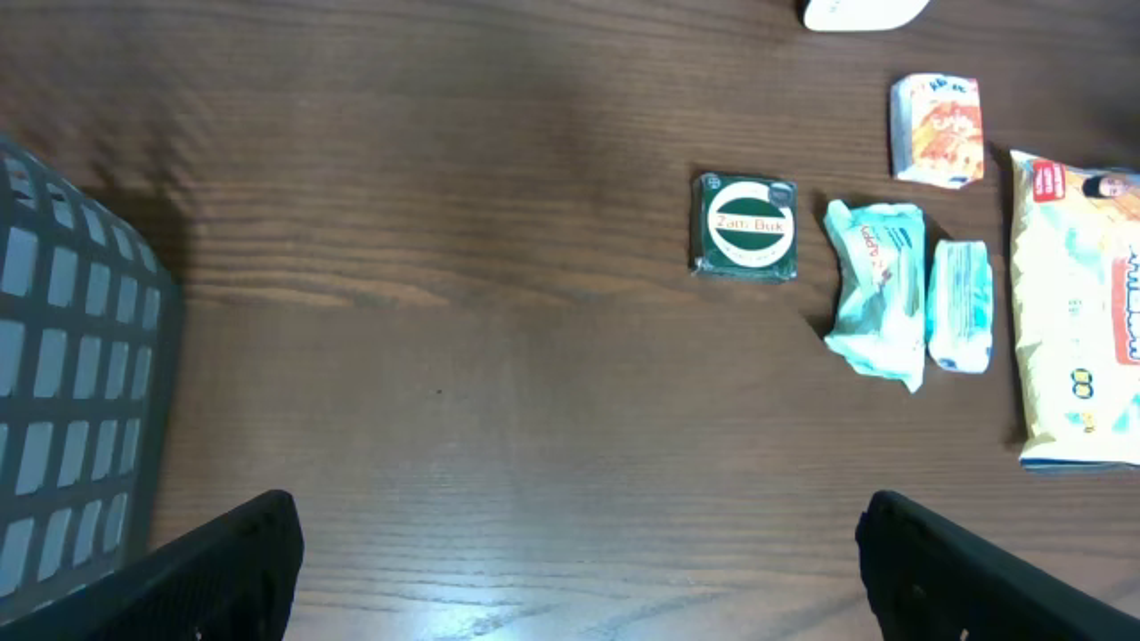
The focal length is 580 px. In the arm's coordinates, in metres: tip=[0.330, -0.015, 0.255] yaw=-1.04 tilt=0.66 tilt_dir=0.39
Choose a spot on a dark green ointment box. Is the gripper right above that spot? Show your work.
Dark green ointment box: at (741, 203)
Where the gripper would land: (523, 459)
Gap right in the image: about 0.133 m
Gap up in the image: about 0.162 m
Image right, in the arm's axes = (cos(yaw), sin(yaw)) = (cos(-1.04), sin(-1.04)) = (0.506, -0.862)
Image up, in the arm's axes = (-sin(yaw), cos(yaw)) = (0.862, 0.506)
Move = gap right * image right + gap up * image up = 0.133 * (0.506, -0.862) + 0.162 * (0.862, 0.506) = (0.207, -0.033) m
Goal = tip + move = (0.330, -0.015) + (0.207, -0.033) = (0.537, -0.048) m
Distance to move = sqrt(0.207^2 + (-0.033)^2) = 0.210 m
Lined up (within 0.02 m)? 0.210 >= 0.02, so no
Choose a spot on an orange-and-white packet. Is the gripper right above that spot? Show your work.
Orange-and-white packet: at (936, 100)
Where the gripper would land: (523, 459)
Gap right in the image: about 0.274 m
Gap up in the image: about 0.243 m
Image right, in the arm's axes = (cos(yaw), sin(yaw)) = (cos(-1.04), sin(-1.04)) = (0.506, -0.862)
Image up, in the arm's axes = (-sin(yaw), cos(yaw)) = (0.862, 0.506)
Move = gap right * image right + gap up * image up = 0.274 * (0.506, -0.862) + 0.243 * (0.862, 0.506) = (0.348, -0.113) m
Goal = tip + move = (0.330, -0.015) + (0.348, -0.113) = (0.678, -0.128) m
Distance to move = sqrt(0.348^2 + (-0.113)^2) = 0.366 m
Lined up (within 0.02 m)? 0.366 >= 0.02, so no
